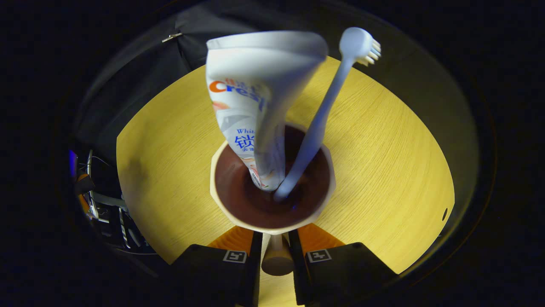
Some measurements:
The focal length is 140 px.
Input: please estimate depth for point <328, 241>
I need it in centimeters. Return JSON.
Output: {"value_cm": 7.8}
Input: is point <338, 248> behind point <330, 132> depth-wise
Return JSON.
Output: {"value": false}
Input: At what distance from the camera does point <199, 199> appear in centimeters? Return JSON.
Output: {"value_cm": 17.2}
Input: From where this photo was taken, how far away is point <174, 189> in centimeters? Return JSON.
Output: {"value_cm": 17.8}
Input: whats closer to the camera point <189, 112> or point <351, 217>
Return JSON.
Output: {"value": "point <351, 217>"}
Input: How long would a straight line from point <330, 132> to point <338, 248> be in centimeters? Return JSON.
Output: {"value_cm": 17.9}
